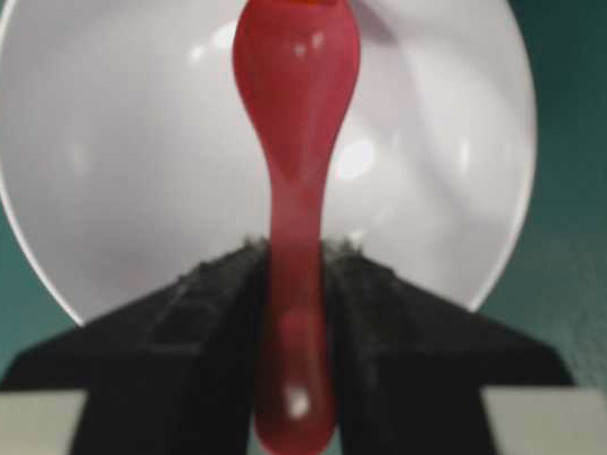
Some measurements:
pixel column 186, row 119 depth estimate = 25.6 cm.
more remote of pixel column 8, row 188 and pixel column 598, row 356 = Pixel column 598, row 356.
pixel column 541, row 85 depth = 24.7 cm.
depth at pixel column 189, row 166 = 25.9 cm.
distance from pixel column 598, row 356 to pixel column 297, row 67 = 16.4 cm.
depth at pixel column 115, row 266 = 23.4 cm.
